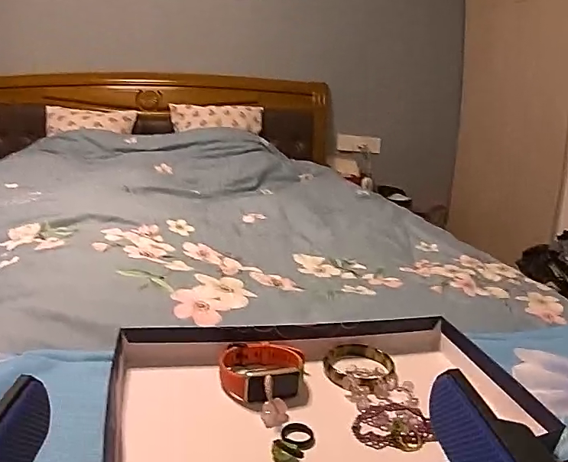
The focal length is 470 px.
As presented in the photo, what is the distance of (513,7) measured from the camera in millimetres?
2068

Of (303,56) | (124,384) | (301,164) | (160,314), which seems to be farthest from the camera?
(303,56)

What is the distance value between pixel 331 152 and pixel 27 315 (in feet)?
7.10

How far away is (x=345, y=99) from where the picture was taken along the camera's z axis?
247.6cm

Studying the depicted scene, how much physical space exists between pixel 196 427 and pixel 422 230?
1085 mm

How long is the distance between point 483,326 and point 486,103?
206.7cm

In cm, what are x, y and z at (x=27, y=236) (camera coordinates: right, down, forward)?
(-49.1, 0.9, 81.0)

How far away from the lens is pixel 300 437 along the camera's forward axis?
0.972 ft

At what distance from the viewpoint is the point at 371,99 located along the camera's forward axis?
98.73 inches

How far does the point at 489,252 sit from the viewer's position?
2.39 meters

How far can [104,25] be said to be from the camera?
2.10 m

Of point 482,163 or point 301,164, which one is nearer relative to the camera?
point 301,164

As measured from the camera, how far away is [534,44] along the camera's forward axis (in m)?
1.96

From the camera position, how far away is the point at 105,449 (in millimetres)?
221

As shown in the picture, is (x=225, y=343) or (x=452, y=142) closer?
(x=225, y=343)

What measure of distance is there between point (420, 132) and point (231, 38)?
3.904ft

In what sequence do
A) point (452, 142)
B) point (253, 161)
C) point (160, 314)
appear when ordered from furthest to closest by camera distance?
point (452, 142) > point (253, 161) > point (160, 314)

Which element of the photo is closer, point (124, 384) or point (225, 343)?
point (124, 384)

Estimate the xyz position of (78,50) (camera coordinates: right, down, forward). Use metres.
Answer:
(-1.020, -0.923, 2.098)

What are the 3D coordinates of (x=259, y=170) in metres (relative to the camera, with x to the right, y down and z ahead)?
(-0.096, -0.243, 1.872)

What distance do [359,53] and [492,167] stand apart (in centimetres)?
94.6

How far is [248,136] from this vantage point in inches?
81.13

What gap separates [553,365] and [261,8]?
7.478 feet
